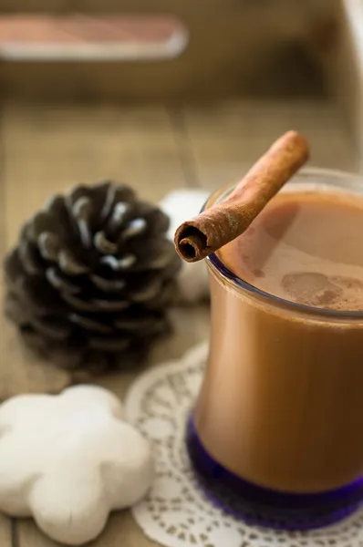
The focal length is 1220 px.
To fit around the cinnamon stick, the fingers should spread 0.4 in.
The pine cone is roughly 2.6 in across.
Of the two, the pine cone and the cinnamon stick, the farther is the pine cone.
